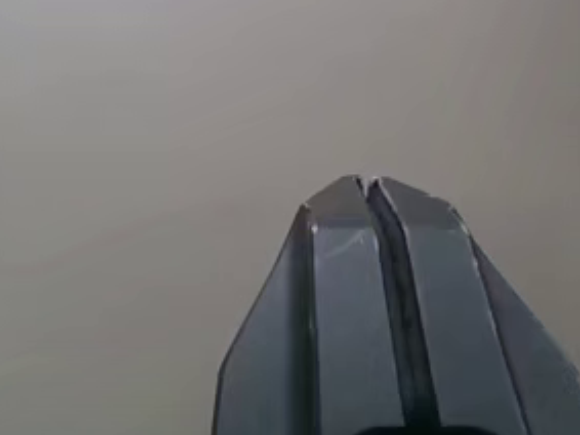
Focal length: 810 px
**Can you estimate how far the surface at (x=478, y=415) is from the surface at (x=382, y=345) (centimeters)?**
0.9 cm

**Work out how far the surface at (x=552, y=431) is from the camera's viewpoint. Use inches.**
2.5 in

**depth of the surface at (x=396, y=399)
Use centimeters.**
6.4 cm

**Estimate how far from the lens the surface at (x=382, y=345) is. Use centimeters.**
6.7 cm

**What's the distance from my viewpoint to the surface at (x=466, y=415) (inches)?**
2.5 in

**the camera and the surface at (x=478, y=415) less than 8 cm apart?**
yes

